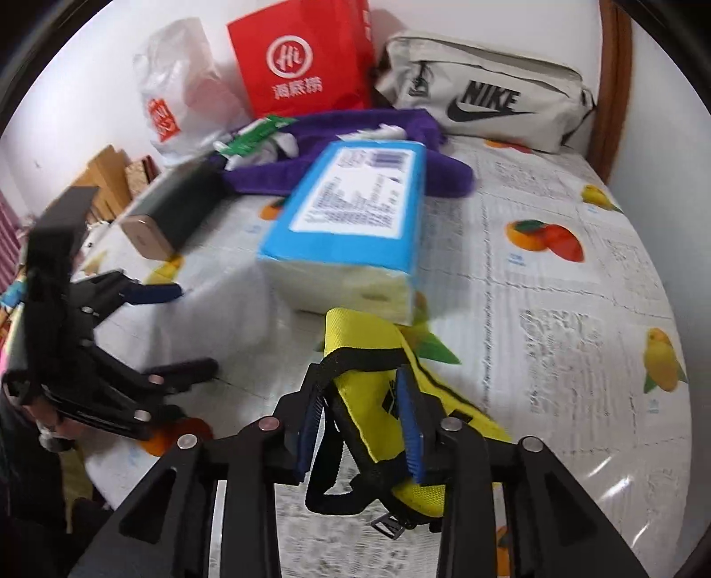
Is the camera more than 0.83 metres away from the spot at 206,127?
nope

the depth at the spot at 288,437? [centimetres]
7.3 centimetres

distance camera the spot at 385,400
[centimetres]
10.8 centimetres

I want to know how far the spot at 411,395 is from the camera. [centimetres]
9.2 centimetres

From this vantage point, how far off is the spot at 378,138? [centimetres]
26.5 centimetres

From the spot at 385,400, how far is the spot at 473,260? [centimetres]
14.1 centimetres

